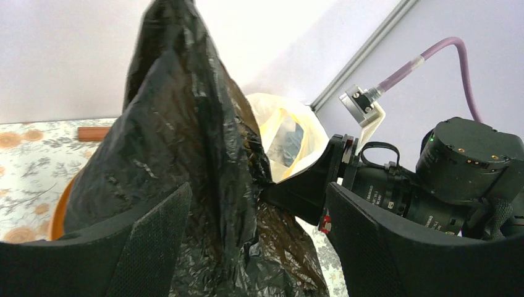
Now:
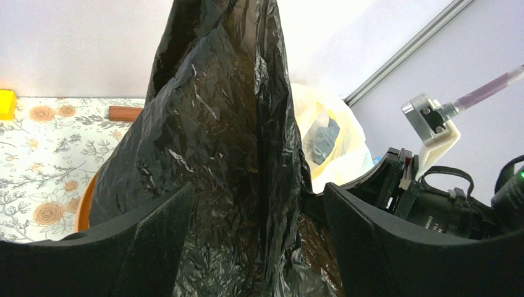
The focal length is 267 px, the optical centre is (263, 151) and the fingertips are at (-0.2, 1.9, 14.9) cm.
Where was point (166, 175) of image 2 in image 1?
[132, 182]
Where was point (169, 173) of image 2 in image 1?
[134, 180]
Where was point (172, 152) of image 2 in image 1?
[136, 161]
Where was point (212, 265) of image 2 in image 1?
[183, 258]
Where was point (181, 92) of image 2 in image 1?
[141, 108]
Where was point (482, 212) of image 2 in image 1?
[409, 177]
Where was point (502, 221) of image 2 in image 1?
[422, 181]
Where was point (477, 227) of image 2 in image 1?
[407, 190]
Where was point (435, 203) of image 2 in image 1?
[374, 174]
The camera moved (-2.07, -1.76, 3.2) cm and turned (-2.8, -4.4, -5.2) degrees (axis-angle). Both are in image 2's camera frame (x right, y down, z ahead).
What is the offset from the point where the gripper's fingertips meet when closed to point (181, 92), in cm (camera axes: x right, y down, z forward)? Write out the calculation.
Same point in image 1: (141, 108)
Lens distortion: too large to triangulate
Estimated depth ~ 16.2 cm
Right of the camera = (x - centre x) * depth / focal length = (181 - 263) * 16.2 / 267 = -5.0 cm
Down from the camera = (y - centre y) * depth / focal length = (92 - 151) * 16.2 / 267 = -3.6 cm
Offset = (right, down, depth) - fingertips = (-5.0, -3.6, 16.2) - (-0.2, 1.9, 14.9) = (-4.8, -5.5, 1.3) cm
Between the fingers? no
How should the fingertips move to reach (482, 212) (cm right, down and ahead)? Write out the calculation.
Same point in image 1: (409, 177)
Lens distortion: small
Corrected for the turn = (409, 177) rotated by (2.8, 4.4, 5.2) degrees = (433, 179)
Shift in x = 433 - 482 = -49 px
Pixels from centre = 433 - 263 = 170 px
Depth = (focal length * move right - pixels from centre * move ahead) / shift = (267 * (-2.07) - 170 * 3.2) / (-49) = (-552.69 - 544) / (-49) = -1096.69 / (-49) = 22.4 cm
Right of the camera ~ 18.7 cm
Down from the camera ~ 5.2 cm
Offset = (right, down, depth) - fingertips = (18.7, 5.2, 22.4) - (-0.2, 1.9, 14.9) = (18.9, 3.3, 7.5) cm
Between the fingers? no
